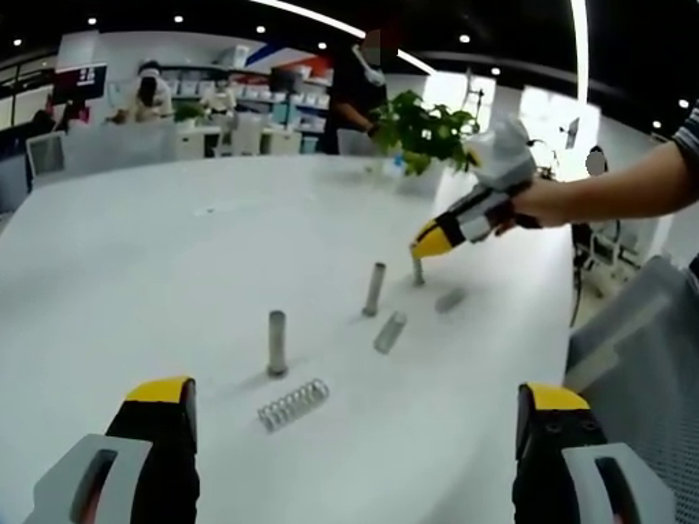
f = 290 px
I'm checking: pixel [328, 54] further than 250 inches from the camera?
no
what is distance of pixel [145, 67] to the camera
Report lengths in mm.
1438 millimetres
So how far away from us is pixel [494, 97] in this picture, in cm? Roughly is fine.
388 centimetres
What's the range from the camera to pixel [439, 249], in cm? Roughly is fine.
32 centimetres
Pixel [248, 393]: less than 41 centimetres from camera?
yes
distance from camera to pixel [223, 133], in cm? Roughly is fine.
244 centimetres
